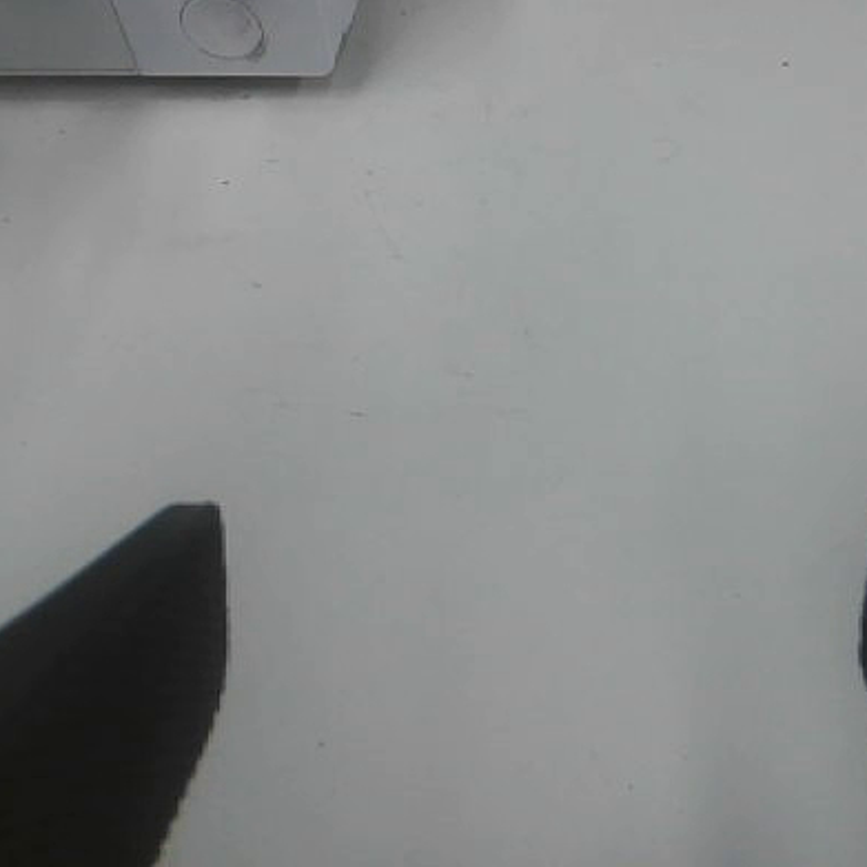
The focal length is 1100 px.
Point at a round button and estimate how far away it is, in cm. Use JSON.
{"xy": [222, 25], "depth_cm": 50.4}
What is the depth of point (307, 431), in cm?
41.4
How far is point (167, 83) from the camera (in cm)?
55.1
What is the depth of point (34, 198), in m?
0.50
